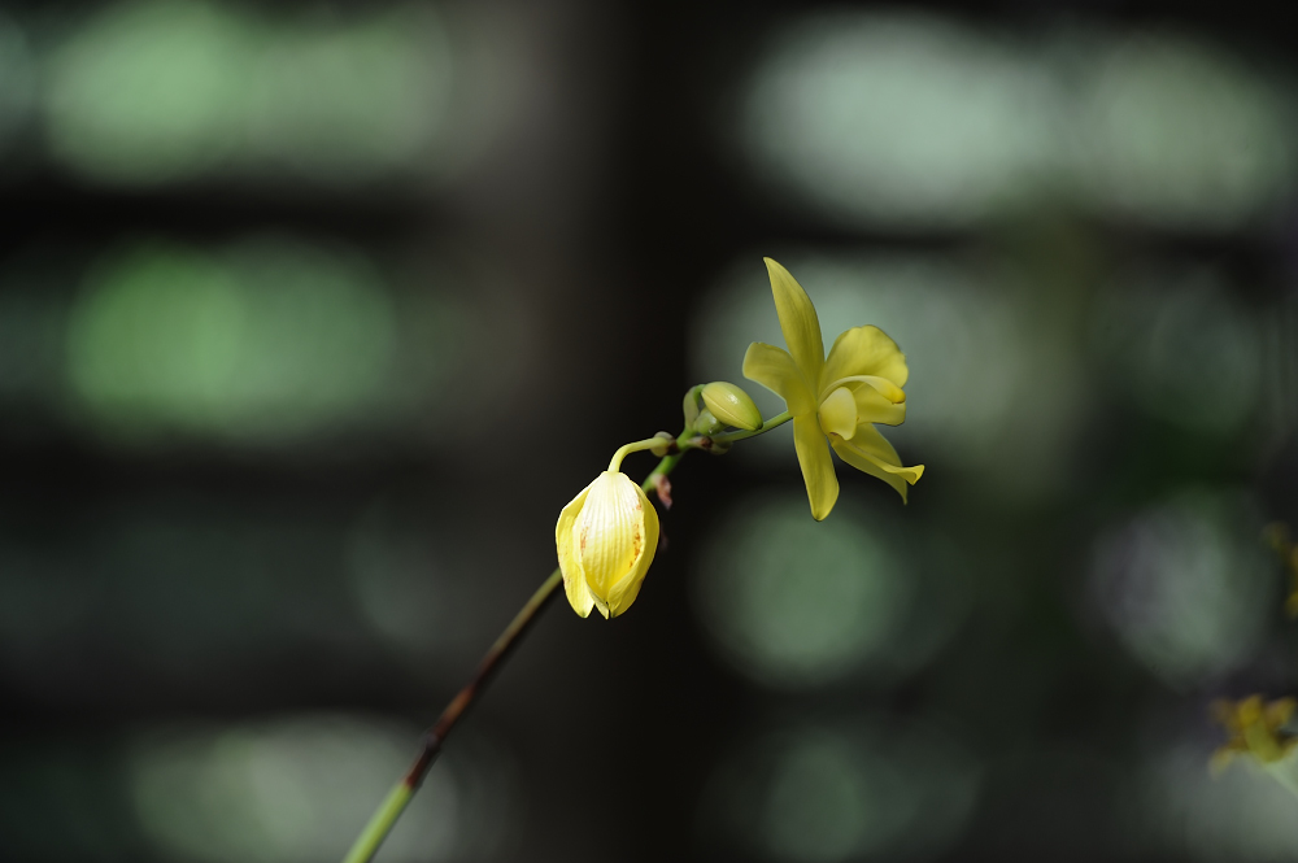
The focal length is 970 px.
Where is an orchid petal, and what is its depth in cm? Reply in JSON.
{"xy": [797, 322], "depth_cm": 16.3}
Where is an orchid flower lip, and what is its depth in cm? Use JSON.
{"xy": [871, 382], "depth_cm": 16.3}
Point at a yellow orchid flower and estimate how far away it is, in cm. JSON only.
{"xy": [832, 393], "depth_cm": 16.4}
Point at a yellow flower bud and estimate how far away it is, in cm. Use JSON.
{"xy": [606, 544], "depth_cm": 15.4}
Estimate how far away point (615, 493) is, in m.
0.158
